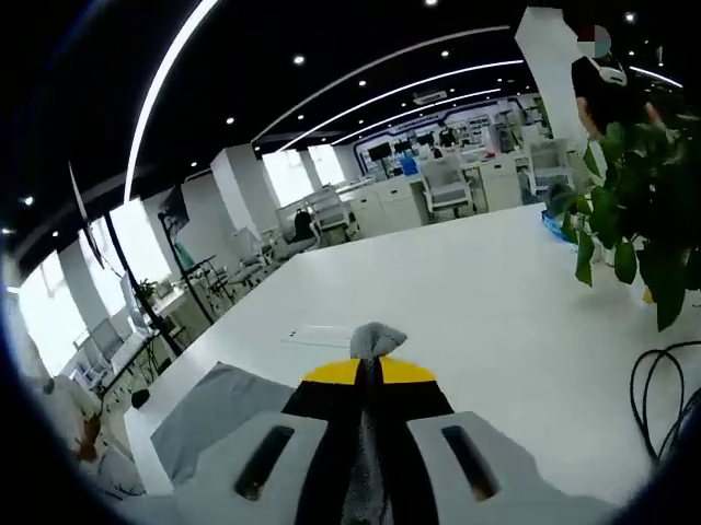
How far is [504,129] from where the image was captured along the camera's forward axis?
7.700ft

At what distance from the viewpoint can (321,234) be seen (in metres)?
2.847

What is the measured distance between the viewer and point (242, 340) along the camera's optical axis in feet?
1.894

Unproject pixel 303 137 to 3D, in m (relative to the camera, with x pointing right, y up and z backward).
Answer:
(-1.548, 3.112, -5.428)

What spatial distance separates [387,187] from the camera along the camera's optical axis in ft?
8.594

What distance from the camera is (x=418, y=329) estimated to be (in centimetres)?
40.1

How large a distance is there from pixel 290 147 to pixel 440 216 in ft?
15.527

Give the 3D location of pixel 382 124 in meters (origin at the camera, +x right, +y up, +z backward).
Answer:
(0.559, 3.604, -5.645)

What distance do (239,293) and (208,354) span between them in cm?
290.9

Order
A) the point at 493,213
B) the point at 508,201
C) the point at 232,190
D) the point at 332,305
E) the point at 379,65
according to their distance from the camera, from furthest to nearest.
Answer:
the point at 232,190, the point at 379,65, the point at 508,201, the point at 493,213, the point at 332,305

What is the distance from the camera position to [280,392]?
353 mm

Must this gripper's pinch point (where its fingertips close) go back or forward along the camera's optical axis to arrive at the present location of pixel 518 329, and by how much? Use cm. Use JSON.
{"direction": "forward", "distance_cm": 16.7}

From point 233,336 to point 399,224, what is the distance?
93.23 inches

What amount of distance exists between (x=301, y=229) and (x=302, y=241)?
0.507 feet

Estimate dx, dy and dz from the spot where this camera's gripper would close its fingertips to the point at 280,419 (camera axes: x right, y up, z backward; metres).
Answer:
(-0.037, 0.004, 0.073)

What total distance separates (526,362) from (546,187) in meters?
2.245

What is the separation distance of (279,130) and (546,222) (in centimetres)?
573.1

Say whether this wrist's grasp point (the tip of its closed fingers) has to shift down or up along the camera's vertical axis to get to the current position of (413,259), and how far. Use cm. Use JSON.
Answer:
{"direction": "up", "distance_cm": 4.0}

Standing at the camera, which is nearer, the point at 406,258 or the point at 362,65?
the point at 406,258

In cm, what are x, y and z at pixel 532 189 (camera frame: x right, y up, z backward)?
(169.0, 64.6, -177.5)

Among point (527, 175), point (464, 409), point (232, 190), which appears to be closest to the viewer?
point (464, 409)

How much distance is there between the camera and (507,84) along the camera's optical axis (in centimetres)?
404.8

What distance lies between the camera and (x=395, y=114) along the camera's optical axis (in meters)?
5.608

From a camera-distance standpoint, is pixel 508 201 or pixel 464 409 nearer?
pixel 464 409

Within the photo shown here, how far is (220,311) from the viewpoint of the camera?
8.704ft

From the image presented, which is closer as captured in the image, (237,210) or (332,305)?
(332,305)

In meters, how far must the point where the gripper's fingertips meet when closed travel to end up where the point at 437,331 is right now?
0.288
